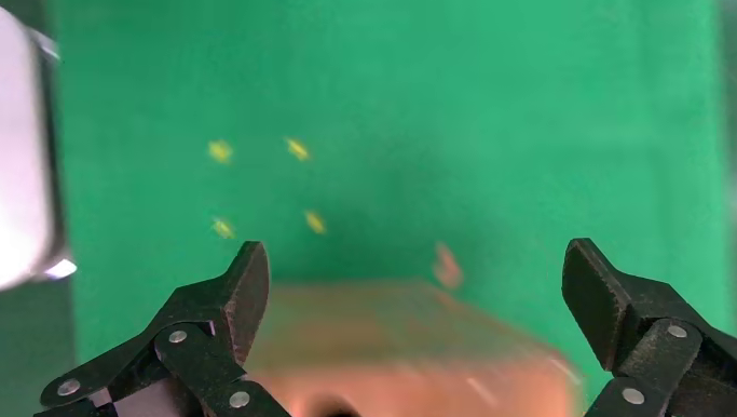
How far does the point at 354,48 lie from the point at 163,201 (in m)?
0.196

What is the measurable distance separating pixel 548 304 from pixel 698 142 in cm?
18.7

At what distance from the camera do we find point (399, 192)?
1.254 ft

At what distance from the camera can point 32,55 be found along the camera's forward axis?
1.251ft

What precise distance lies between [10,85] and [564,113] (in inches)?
17.33

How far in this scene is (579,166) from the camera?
38.4 centimetres

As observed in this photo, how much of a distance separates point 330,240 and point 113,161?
0.183 meters

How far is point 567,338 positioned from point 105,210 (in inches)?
15.28

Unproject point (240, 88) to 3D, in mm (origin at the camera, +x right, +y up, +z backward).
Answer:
(-102, 96, -384)

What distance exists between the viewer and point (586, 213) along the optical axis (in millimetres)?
383

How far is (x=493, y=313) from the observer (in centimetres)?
37.9

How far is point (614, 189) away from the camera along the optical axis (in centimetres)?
38.4

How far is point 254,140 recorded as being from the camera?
1.257 feet

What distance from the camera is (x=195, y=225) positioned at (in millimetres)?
381

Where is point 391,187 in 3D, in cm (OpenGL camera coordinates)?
(1.9, 1.7, -38.2)

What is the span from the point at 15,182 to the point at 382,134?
0.946 ft

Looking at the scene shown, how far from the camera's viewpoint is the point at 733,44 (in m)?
0.387

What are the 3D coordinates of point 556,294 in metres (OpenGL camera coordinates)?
(0.155, -0.071, -0.380)
